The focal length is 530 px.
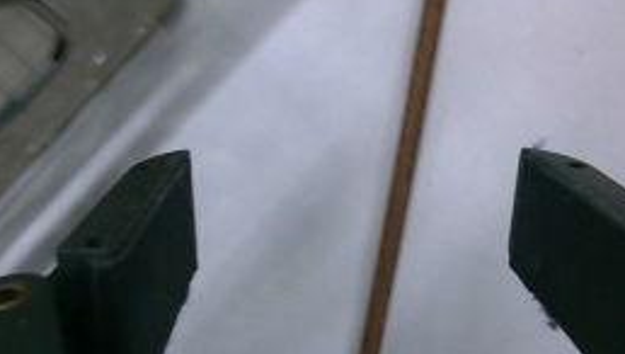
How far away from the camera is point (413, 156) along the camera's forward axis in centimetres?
15.4

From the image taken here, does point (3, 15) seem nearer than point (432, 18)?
Yes

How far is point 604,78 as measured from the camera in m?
0.156

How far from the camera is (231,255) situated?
0.153 meters

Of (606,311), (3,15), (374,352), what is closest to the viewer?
(606,311)

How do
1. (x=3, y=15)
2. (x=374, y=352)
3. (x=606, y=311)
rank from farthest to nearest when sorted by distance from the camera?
(x=374, y=352) → (x=3, y=15) → (x=606, y=311)

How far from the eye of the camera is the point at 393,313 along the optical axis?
5.95 inches

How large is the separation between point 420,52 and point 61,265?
4.74 inches

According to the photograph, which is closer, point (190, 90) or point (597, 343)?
point (597, 343)

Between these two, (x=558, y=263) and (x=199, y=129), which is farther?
(x=199, y=129)

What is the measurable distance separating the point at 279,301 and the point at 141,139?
0.063m

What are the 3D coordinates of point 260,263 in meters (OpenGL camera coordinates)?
(-0.015, -0.025, -0.153)

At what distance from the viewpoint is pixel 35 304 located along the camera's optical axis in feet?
0.210

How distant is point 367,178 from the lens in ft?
0.507

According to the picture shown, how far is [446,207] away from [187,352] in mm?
85

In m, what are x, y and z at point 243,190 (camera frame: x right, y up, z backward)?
(-0.020, -0.004, -0.155)

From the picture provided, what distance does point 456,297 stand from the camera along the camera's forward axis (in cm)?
15.1

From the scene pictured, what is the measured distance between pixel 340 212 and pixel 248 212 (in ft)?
0.088

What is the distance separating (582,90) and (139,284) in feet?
0.459

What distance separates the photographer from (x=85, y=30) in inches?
4.97

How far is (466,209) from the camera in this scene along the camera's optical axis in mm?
153

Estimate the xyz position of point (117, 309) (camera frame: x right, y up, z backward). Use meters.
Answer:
(-0.024, -0.016, -0.066)
